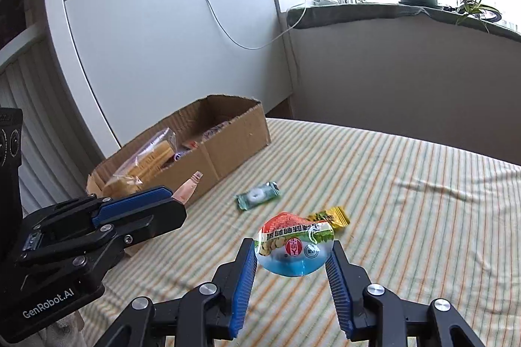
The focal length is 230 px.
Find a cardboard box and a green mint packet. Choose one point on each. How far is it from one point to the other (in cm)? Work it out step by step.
Cardboard box: pixel (240, 139), depth ≈ 28.0 cm
Green mint packet: pixel (259, 195), depth ≈ 24.6 cm
Offset across the image ≈ 7.4 cm
Depth offset = 28.0 - 24.6 = 3.4 cm
Total distance = √(offset across the image² + depth offset²) = √(7.4² + 3.4²) = 8.1 cm
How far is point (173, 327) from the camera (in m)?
0.062
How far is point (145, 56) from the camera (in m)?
0.337
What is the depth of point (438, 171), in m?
0.226
